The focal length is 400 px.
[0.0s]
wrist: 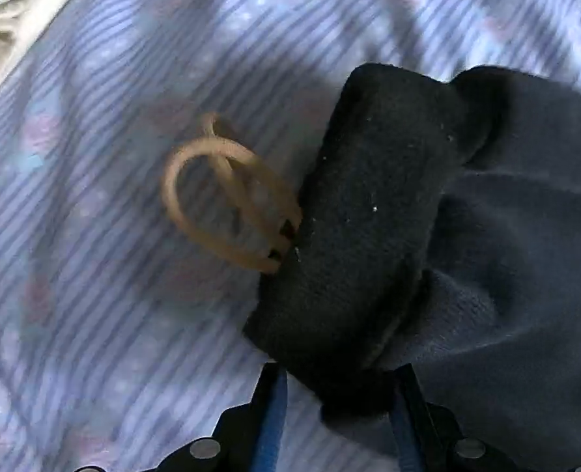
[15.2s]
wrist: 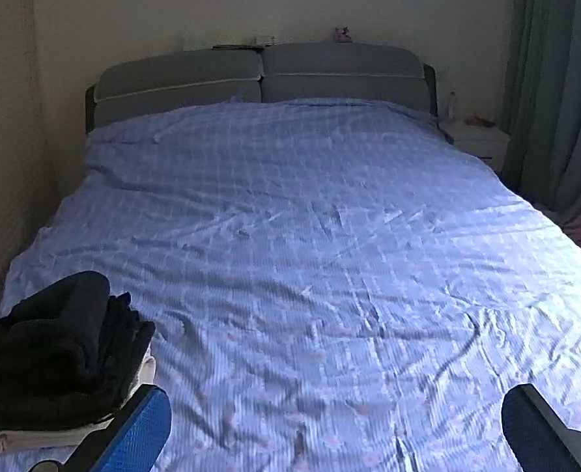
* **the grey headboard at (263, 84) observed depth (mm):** 1952
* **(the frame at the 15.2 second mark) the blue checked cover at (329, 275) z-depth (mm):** 855
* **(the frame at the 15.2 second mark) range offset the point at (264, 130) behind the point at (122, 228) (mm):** 595
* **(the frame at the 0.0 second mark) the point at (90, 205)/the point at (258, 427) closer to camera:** point at (258, 427)
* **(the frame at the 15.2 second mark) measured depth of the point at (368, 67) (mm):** 1982
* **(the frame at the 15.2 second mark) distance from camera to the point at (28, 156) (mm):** 1938
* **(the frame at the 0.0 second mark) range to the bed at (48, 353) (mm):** 134
